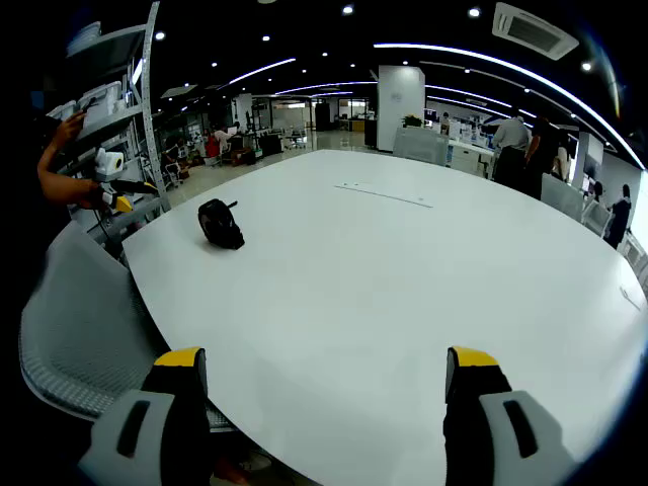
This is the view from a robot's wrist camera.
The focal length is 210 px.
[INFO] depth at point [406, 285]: 12 in
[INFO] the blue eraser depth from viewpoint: not visible
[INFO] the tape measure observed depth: 14 in
